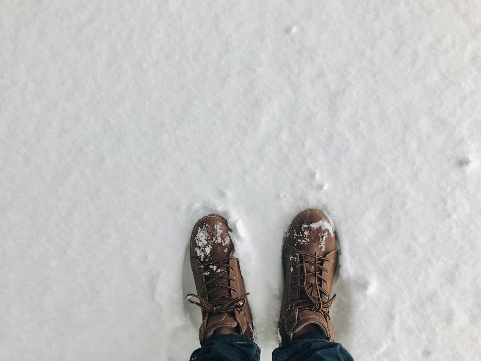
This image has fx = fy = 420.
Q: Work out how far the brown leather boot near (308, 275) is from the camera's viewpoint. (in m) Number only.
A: 0.820
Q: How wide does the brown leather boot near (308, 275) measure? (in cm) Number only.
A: 9.6
